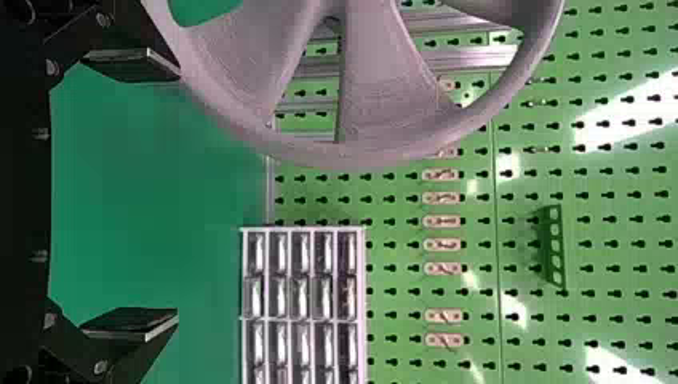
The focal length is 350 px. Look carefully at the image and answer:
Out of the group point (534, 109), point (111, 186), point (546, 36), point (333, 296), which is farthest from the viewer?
point (534, 109)

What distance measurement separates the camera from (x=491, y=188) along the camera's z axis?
718 mm

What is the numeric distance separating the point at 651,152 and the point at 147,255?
37.45 inches

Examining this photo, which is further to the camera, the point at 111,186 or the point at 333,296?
the point at 333,296

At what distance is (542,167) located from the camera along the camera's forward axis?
0.749 m

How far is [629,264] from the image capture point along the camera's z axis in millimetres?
636

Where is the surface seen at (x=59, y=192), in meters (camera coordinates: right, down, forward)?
(-0.229, -0.002, 0.278)

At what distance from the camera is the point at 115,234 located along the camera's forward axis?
0.335 meters

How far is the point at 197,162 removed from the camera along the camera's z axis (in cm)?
48.6

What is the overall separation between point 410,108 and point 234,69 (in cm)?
11.2

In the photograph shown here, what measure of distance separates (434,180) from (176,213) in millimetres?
492

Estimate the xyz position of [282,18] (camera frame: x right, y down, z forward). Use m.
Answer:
(-0.036, -0.107, 0.208)

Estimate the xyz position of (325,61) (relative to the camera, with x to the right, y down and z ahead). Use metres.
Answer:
(-0.018, -0.156, 0.402)

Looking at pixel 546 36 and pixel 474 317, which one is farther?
pixel 474 317

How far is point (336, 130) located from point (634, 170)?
0.815 meters

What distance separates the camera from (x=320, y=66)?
0.402 meters

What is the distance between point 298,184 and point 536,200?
1.647 feet

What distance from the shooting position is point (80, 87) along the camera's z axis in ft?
0.988

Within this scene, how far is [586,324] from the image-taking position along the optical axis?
0.638m

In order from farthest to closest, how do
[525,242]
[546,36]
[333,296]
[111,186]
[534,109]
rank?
[534,109], [525,242], [333,296], [111,186], [546,36]

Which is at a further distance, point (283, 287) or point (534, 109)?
point (534, 109)

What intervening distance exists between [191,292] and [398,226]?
15.86 inches

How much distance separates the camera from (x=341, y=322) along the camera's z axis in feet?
1.830
